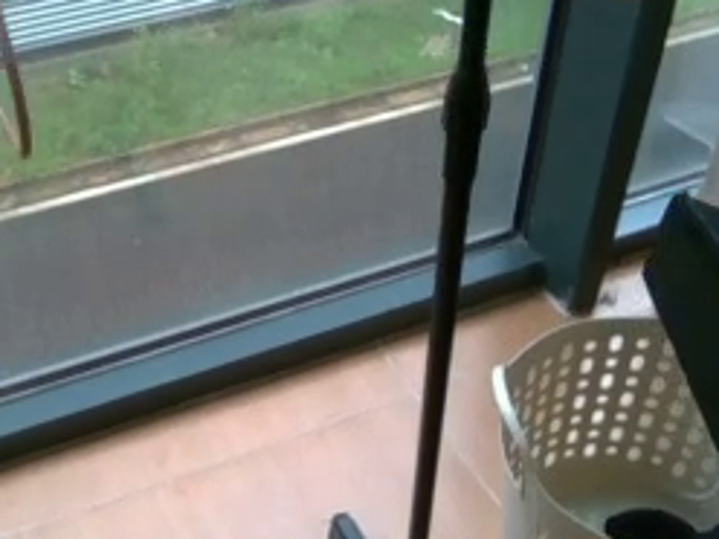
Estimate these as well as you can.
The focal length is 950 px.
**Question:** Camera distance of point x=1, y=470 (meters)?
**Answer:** Roughly 1.366 meters.

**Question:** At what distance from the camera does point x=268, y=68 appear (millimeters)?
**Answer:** Roughly 1297 millimeters.

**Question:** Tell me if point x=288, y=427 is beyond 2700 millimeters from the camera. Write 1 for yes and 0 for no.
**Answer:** 0

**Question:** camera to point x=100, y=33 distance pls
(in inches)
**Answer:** Roughly 45.1 inches.

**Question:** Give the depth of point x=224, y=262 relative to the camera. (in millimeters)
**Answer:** Roughly 1465 millimeters.

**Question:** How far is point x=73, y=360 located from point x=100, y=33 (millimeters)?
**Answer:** Roughly 533 millimeters.

